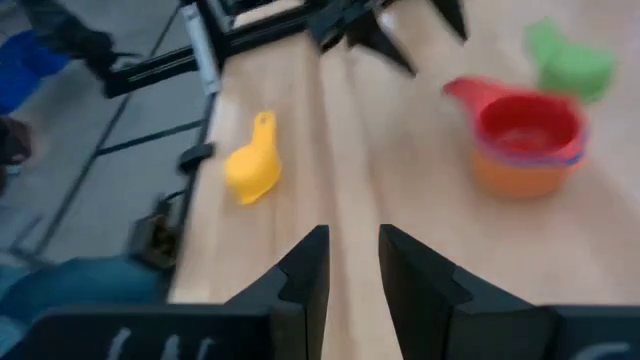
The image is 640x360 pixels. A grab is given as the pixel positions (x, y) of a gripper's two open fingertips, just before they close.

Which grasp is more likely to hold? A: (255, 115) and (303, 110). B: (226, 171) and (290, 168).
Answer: B

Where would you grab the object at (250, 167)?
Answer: [[226, 185], [281, 176]]

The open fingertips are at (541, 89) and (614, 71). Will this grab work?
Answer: Yes

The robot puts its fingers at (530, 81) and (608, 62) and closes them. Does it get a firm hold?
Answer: Yes

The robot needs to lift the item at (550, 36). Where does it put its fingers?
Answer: [[528, 83], [620, 66]]

